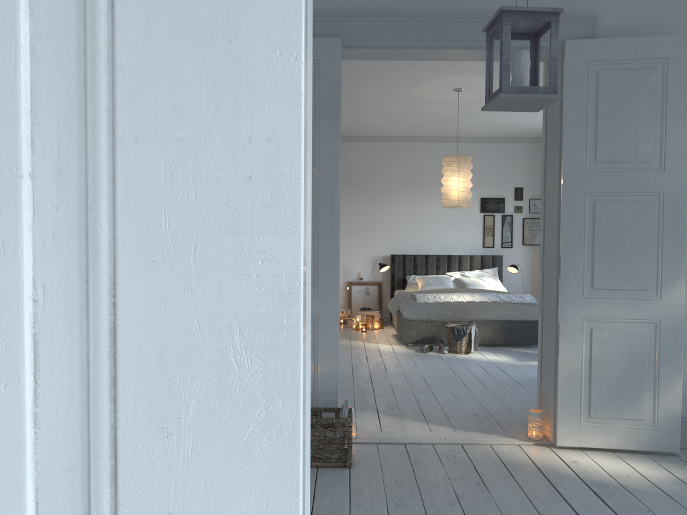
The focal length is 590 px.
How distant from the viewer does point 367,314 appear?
8.65 m

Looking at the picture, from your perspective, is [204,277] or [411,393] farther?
[411,393]

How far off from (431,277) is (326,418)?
5.44 metres

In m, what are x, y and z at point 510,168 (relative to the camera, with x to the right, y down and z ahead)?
(2.54, -1.51, 9.02)

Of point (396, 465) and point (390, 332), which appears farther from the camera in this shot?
point (390, 332)

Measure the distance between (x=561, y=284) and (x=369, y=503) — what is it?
5.43 ft

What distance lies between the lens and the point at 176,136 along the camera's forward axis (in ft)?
1.26

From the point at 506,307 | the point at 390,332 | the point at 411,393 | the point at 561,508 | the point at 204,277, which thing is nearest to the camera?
the point at 204,277

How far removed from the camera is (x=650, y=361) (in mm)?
3364

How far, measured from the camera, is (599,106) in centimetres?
335

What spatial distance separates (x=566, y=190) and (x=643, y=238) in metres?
0.50

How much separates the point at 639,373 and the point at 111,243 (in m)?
3.55

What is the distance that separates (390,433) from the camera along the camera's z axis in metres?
3.69

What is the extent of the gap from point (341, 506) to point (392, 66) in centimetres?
406

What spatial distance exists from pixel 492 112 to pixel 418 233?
233cm

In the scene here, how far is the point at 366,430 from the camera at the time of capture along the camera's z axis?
3.80m

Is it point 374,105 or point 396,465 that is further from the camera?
point 374,105

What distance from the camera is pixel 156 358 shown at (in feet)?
1.28

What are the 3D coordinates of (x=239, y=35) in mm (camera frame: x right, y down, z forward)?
(-67, -150, 382)

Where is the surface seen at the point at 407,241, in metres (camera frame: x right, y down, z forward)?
(0.98, -0.42, 9.07)

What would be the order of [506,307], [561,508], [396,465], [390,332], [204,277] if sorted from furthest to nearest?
[390,332] > [506,307] > [396,465] > [561,508] > [204,277]

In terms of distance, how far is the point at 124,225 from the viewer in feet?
1.27

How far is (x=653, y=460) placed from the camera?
329 centimetres
